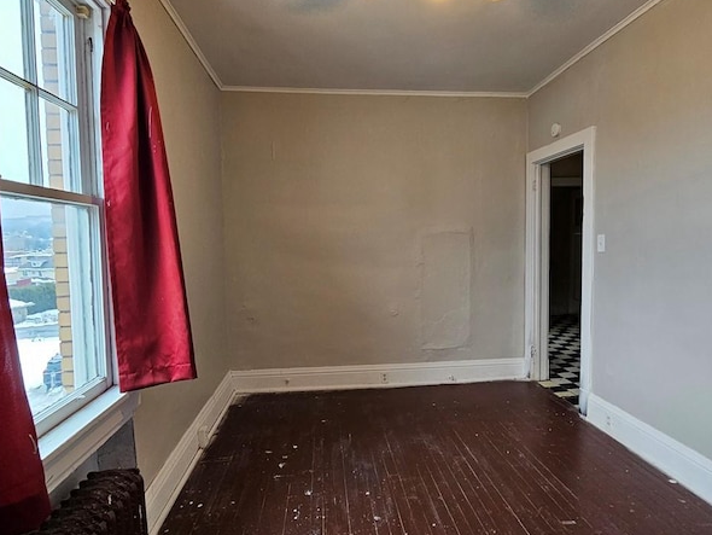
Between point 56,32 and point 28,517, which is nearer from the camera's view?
point 28,517

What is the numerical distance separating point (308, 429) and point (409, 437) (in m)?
0.69

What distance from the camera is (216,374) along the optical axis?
3344mm

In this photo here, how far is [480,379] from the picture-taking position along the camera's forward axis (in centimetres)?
402

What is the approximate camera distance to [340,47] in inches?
117

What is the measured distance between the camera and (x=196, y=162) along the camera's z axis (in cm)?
293

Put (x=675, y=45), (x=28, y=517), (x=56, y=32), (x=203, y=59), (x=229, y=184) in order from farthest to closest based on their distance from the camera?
(x=229, y=184) > (x=203, y=59) > (x=675, y=45) > (x=56, y=32) > (x=28, y=517)

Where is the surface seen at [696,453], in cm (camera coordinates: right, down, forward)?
(170, 93, 220)

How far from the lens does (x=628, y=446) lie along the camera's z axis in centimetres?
267

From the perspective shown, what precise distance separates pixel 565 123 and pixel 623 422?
212 cm

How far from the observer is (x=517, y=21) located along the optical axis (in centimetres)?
261

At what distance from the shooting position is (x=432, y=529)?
1.96m

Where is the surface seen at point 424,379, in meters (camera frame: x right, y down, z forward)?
(0.61, 1.00, 3.98)

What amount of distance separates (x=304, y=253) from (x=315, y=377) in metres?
1.08

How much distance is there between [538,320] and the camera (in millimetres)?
3951

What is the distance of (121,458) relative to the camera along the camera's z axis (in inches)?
70.3

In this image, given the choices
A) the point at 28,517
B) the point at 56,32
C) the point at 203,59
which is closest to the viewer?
the point at 28,517

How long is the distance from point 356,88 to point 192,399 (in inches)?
106

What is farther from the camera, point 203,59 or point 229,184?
point 229,184

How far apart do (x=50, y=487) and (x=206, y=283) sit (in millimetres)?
1945

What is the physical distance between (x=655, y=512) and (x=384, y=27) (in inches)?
114

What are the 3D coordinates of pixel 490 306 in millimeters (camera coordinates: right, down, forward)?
(1212, 349, 4036)

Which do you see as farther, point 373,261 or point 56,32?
point 373,261
